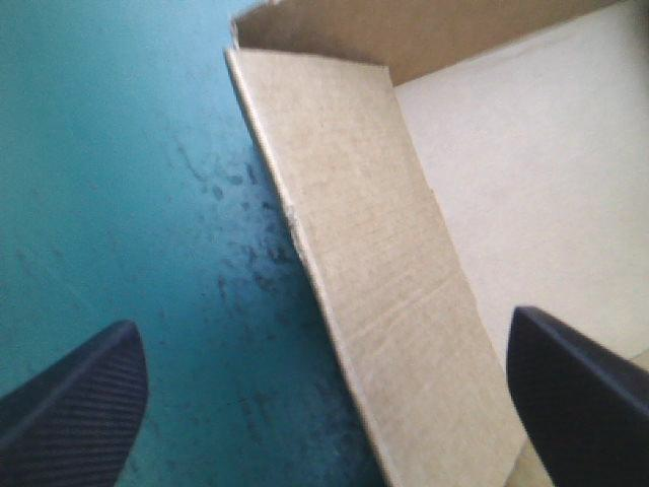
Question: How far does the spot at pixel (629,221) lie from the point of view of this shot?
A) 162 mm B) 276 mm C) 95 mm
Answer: B

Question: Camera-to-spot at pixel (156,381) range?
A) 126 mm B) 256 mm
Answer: B

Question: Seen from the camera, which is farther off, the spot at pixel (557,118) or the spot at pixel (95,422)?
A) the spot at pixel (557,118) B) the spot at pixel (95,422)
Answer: A

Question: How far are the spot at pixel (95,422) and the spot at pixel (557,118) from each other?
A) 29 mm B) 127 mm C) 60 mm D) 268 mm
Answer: D

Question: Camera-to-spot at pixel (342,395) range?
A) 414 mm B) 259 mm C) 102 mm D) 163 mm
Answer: B

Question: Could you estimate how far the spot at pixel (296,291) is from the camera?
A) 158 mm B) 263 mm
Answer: B

